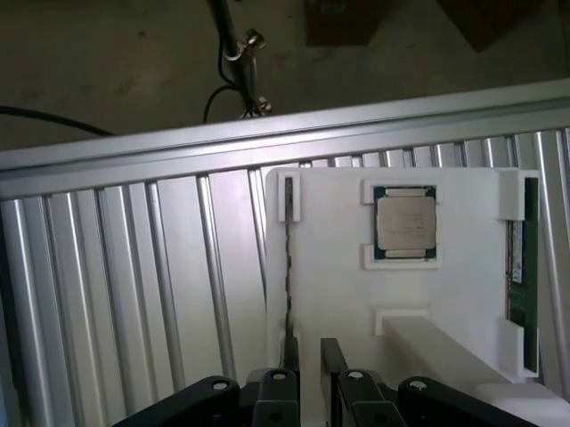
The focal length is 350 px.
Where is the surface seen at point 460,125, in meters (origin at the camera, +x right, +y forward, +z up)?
(0.137, 0.270, 0.071)

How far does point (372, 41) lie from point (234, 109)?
0.502 m

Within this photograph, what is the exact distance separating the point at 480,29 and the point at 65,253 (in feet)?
4.216

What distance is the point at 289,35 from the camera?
1.129 m

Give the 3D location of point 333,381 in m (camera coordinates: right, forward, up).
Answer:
(0.016, 0.116, -0.055)

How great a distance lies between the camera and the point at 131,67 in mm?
1120

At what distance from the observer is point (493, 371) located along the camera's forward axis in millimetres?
152

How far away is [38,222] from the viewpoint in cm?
26.5

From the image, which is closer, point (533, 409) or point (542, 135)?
point (533, 409)

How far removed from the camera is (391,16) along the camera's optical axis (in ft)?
3.732

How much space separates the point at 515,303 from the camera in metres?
0.254

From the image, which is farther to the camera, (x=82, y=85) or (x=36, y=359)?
(x=82, y=85)

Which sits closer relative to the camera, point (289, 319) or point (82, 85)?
point (289, 319)

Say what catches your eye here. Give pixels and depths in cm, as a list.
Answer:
- white holder (334, 268): 26.0 cm
- white tray (338, 294): 26.0 cm

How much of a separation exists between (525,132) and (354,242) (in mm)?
161

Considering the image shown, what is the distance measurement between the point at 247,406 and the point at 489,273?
9.19 inches

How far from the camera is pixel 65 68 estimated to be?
1120 mm

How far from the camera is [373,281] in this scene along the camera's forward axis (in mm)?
260
